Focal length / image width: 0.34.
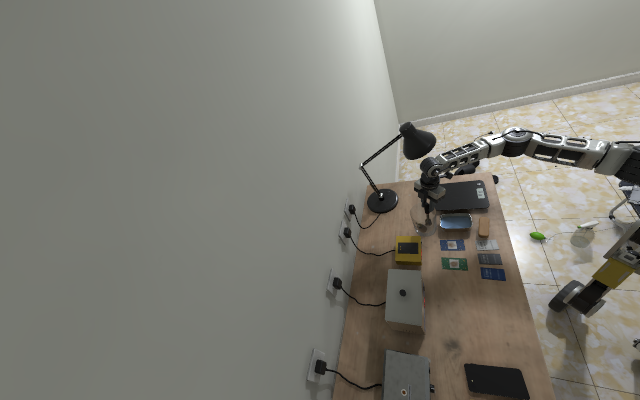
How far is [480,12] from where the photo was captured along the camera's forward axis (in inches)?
80.01

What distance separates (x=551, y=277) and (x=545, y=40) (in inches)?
81.61

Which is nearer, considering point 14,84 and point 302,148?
point 14,84

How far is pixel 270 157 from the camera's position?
63.4cm

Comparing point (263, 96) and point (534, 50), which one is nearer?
point (263, 96)

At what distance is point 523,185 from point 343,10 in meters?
1.928

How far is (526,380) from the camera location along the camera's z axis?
0.659 meters

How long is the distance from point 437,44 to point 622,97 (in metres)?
1.687

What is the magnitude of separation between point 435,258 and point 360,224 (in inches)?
16.48

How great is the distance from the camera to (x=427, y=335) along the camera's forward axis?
817 millimetres

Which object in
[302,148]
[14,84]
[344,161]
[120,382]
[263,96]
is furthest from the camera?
[344,161]

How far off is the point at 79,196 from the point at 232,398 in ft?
1.499

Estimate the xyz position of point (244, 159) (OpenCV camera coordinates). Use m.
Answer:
(-0.178, -0.095, 0.547)

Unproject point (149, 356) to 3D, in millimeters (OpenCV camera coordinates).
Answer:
(-253, 232, 345)

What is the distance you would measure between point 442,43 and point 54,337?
3009 millimetres

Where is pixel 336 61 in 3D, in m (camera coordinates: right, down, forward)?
(0.082, -0.684, 1.149)

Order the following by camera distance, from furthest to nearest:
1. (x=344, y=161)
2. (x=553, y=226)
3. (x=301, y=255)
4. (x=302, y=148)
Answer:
(x=553, y=226)
(x=344, y=161)
(x=302, y=148)
(x=301, y=255)

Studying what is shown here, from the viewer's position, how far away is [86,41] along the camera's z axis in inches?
12.19

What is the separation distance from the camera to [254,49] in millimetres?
610

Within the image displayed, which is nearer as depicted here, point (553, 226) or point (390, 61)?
point (553, 226)

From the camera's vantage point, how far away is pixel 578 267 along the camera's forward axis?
1.455m

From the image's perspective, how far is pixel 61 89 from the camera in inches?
11.22

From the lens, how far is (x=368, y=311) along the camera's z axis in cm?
94.7
